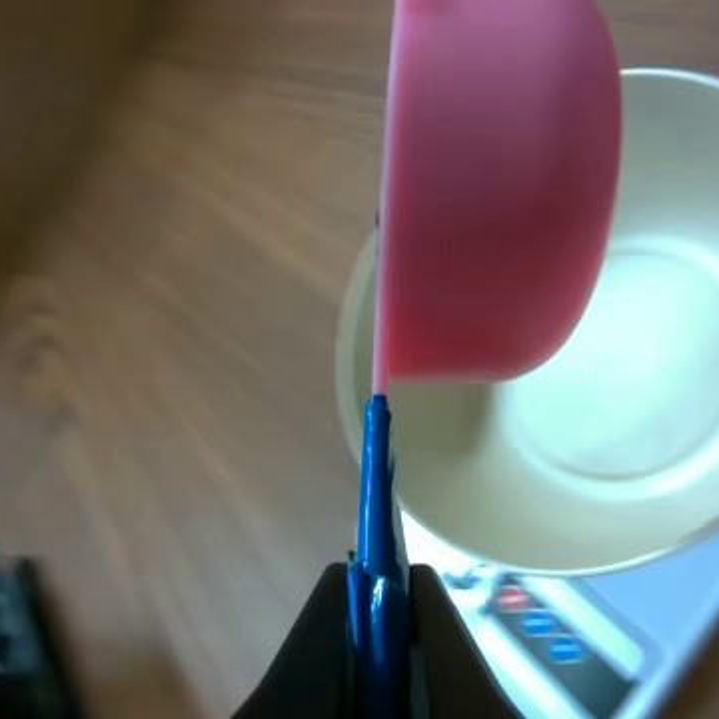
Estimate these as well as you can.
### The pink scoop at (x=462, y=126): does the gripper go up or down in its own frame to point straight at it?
up

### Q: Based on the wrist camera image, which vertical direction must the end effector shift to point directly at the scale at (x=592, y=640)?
down

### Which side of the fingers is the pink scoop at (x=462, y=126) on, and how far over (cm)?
right 1.1

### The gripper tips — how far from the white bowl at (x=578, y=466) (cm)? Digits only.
17.3

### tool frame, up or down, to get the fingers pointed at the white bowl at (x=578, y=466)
down

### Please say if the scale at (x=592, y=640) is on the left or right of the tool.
right

